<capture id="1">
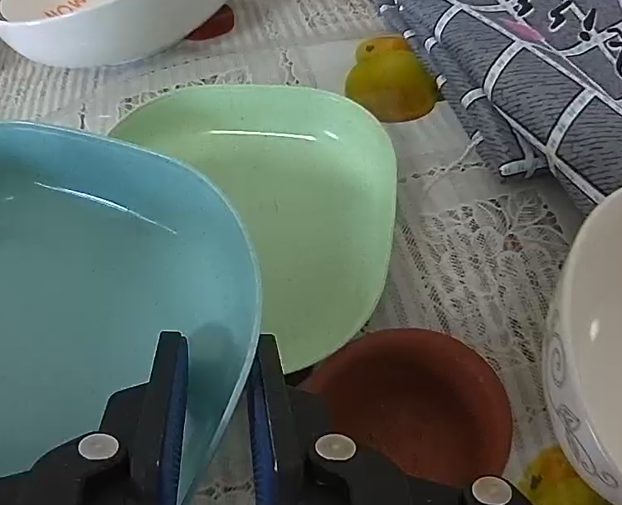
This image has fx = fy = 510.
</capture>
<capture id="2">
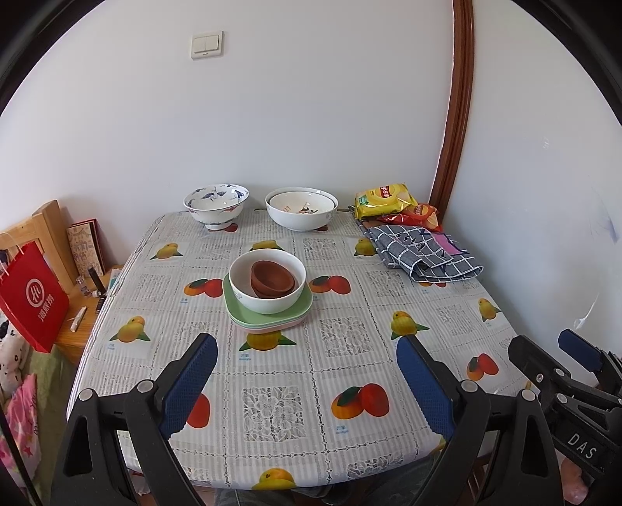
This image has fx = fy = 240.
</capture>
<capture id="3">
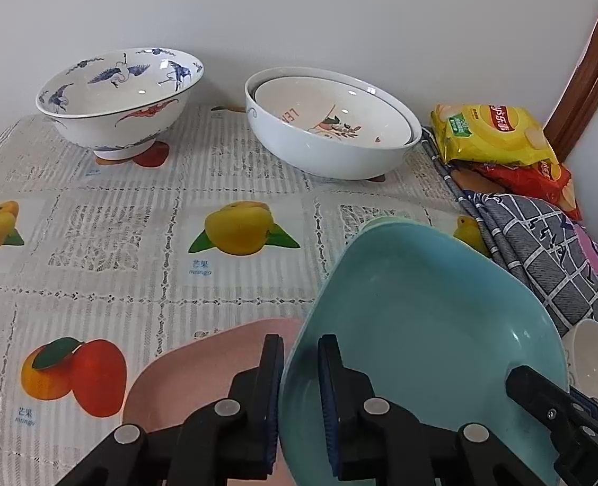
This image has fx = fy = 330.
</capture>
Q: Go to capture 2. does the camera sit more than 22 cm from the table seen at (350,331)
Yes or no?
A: yes
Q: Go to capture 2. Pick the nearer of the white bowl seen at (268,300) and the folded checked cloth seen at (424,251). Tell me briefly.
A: The white bowl is closer to the camera.
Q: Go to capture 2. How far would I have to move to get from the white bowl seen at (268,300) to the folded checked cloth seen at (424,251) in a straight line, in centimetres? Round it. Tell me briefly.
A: 42 cm
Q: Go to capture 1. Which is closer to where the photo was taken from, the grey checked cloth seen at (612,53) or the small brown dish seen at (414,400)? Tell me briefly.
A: That would be the small brown dish.
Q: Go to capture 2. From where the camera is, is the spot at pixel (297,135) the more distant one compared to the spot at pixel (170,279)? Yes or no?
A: yes
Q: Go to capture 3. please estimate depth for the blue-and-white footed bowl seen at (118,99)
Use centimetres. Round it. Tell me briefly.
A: It's 33 cm away.
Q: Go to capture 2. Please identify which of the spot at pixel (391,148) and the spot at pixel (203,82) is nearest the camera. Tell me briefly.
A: It's the spot at pixel (203,82).
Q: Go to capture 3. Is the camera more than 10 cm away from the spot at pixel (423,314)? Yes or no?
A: yes
